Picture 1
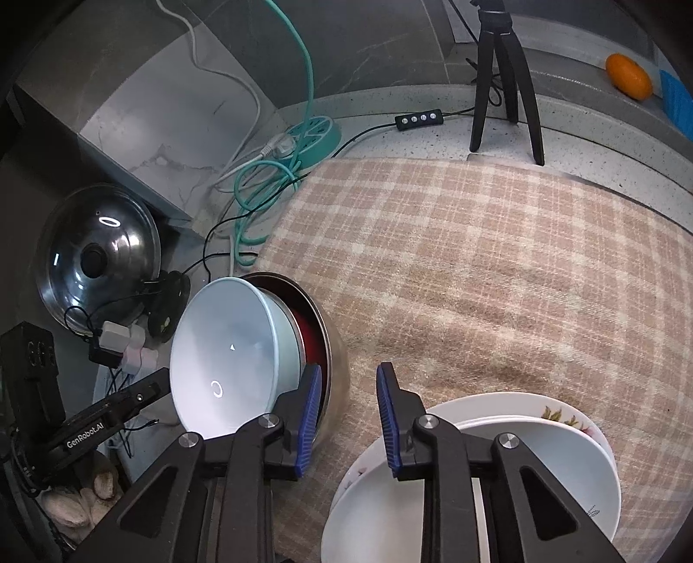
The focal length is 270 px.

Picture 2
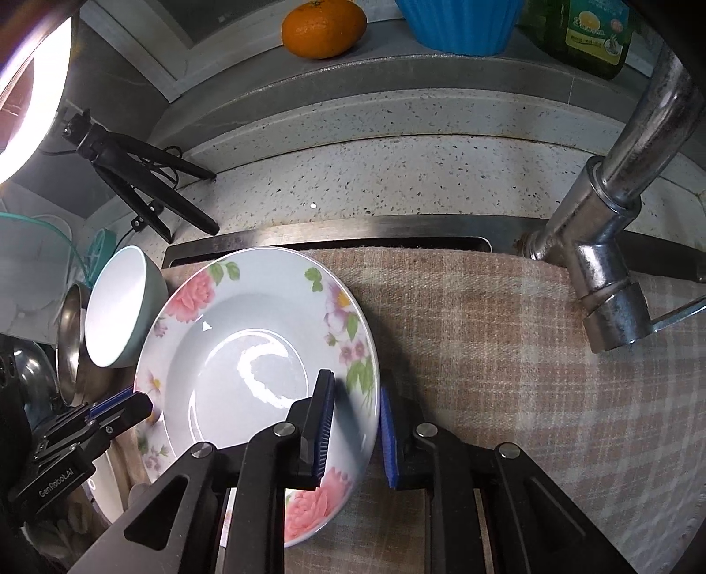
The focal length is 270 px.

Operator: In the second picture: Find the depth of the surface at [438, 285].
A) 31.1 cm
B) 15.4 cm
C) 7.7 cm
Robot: B
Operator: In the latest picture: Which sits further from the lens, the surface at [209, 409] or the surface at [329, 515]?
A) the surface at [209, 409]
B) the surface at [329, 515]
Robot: A
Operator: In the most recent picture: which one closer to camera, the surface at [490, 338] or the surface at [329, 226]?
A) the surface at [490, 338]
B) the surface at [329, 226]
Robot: A
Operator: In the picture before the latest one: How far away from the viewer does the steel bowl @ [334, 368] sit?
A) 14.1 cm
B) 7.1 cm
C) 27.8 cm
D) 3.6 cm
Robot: A
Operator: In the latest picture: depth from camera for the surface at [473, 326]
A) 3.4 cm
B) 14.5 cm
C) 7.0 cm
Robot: B
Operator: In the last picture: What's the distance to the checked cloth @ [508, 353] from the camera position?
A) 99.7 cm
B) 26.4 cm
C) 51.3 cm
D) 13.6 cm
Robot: D
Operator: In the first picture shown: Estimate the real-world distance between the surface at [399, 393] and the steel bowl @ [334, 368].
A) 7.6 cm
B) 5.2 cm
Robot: B
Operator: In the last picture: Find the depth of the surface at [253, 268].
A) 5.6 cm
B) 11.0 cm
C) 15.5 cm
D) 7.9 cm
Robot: C
